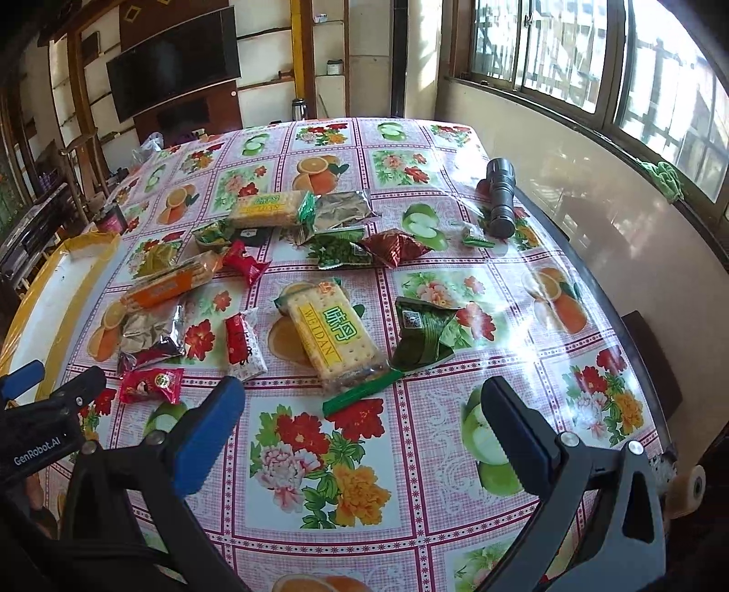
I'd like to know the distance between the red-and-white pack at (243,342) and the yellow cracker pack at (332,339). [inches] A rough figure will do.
About 3 in

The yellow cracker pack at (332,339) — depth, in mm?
About 197 mm

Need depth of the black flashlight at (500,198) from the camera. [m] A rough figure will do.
About 0.31 m

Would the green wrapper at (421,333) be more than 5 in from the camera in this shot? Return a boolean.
True

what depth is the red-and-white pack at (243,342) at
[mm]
About 197 mm

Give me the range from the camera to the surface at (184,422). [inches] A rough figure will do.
About 3 in

